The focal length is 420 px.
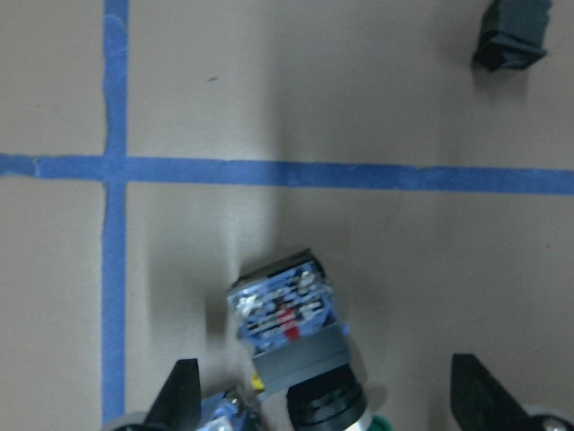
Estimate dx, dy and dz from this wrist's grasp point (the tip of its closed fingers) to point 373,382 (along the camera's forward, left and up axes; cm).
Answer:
(0.9, -2.2, -1.0)

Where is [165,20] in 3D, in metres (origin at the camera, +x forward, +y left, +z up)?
(0.158, 0.047, 0.075)

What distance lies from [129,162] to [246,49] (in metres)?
0.063

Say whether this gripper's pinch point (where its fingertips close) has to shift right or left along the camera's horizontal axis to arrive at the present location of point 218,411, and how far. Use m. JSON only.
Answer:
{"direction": "left", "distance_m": 0.041}

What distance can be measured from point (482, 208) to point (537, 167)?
26 mm

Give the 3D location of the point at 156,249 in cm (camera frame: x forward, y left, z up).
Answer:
(16.7, 5.3, -1.3)

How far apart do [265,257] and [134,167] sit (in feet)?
0.204

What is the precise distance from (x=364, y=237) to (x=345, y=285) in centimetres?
2.0

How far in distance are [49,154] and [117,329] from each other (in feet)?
0.246

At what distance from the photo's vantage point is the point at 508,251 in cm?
16.4

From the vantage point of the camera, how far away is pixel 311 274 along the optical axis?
0.161 m

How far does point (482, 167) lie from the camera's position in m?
0.161

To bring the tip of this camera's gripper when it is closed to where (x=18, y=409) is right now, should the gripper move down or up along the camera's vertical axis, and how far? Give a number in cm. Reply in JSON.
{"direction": "down", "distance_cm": 2.4}

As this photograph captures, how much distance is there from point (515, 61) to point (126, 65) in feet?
0.482

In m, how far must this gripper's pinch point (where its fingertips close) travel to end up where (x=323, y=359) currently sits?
0.003

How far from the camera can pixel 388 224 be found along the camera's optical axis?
0.541 feet

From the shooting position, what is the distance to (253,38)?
0.520 feet

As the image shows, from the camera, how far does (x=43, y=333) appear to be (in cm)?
17.1

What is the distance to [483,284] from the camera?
0.166 metres

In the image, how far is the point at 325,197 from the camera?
0.164m

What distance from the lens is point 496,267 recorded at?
0.165m

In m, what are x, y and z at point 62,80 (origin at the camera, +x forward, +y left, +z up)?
(0.160, 0.088, 0.053)
